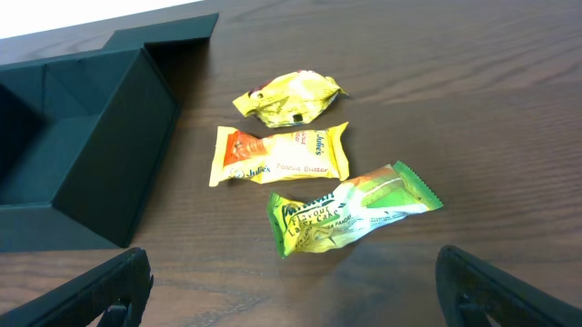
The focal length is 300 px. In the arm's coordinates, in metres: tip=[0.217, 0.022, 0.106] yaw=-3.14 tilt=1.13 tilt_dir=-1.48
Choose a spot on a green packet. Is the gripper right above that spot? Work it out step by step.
Green packet: pixel (376, 198)
Going straight down, the gripper lands: below the image
Error right in the image ≈ 0.045 m
Error up in the image ≈ 0.080 m
Image right, in the arm's axes = (cos(yaw), sin(yaw)) = (cos(-3.14), sin(-3.14)) = (-1.000, -0.002)
Image up, in the arm's axes = (-sin(yaw), cos(yaw)) = (0.002, -1.000)
Move = error right × image right + error up × image up = 0.045 × (-1.000, -0.002) + 0.080 × (0.002, -1.000) = (-0.045, -0.080) m
New position = tip + move = (0.217, 0.022) + (-0.045, -0.080) = (0.172, -0.058) m
Length of the move = √((-0.045)² + (-0.080)²) = 0.092 m
Lined up (within 0.02 m)? 0.092 ≥ 0.02, so no
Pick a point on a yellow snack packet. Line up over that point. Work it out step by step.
Yellow snack packet: pixel (297, 154)
Going straight down, the gripper lands: below the image
Error right in the image ≈ -0.012 m
Error up in the image ≈ 0.132 m
Image right, in the arm's axes = (cos(yaw), sin(yaw)) = (cos(-3.14), sin(-3.14)) = (-1.000, -0.002)
Image up, in the arm's axes = (-sin(yaw), cos(yaw)) = (0.002, -1.000)
Move = error right × image right + error up × image up = -0.012 × (-1.000, -0.002) + 0.132 × (0.002, -1.000) = (0.012, -0.132) m
New position = tip + move = (0.217, 0.022) + (0.012, -0.132) = (0.229, -0.110) m
Length of the move = √(0.012² + (-0.132)²) = 0.133 m
Lined up already (within 0.02 m)? 0.133 ≥ 0.02, so no
